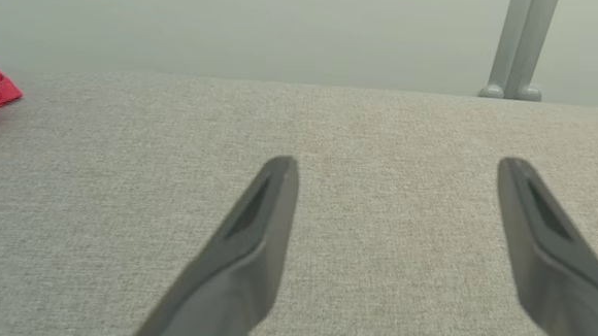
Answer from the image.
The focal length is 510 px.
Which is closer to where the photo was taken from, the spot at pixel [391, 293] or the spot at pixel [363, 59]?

The spot at pixel [391, 293].

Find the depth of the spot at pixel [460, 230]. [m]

0.273 meters.

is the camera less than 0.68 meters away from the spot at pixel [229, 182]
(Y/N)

Y.

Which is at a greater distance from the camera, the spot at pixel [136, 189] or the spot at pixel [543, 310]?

The spot at pixel [136, 189].

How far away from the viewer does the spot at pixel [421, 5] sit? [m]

0.668 meters.

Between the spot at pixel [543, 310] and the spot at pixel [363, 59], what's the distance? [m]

0.669 meters.

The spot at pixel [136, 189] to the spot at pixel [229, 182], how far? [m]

0.050 meters.

